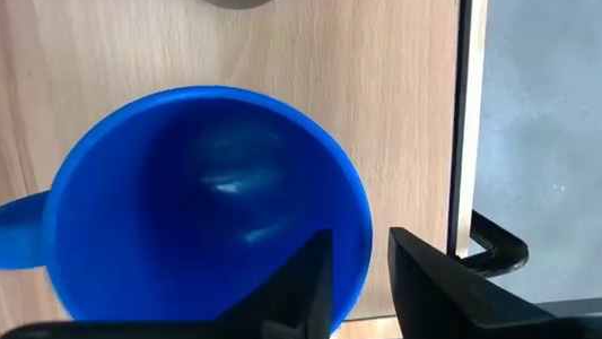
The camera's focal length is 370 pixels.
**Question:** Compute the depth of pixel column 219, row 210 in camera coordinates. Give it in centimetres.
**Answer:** The range from the camera to pixel column 219, row 210 is 15.9 cm.

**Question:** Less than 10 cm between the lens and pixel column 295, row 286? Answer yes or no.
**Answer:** Yes.

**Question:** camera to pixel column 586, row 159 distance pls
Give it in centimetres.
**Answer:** The camera sees pixel column 586, row 159 at a depth of 124.7 cm.

